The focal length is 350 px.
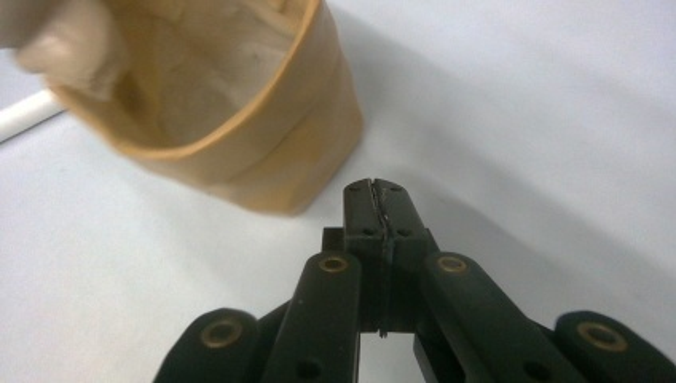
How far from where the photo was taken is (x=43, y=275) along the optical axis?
0.525ft

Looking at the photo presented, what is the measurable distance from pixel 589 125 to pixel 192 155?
139 millimetres

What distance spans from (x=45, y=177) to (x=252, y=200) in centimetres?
13.6

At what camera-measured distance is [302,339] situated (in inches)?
2.08

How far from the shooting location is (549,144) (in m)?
0.131

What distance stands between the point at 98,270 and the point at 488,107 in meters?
0.183

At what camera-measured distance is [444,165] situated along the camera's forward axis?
0.448ft

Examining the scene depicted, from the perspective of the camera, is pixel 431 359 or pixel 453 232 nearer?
pixel 431 359

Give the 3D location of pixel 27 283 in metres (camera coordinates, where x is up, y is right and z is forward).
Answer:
(-0.043, -0.144, 0.161)

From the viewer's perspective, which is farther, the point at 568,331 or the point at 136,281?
the point at 136,281

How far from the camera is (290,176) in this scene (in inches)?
4.21

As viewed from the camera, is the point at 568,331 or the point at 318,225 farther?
the point at 318,225

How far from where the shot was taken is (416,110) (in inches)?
5.68

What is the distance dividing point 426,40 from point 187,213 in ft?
0.426

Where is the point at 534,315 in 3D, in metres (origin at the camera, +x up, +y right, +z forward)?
(-0.043, 0.068, 0.118)

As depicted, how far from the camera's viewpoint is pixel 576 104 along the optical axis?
13.2cm

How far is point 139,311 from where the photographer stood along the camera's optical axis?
146mm
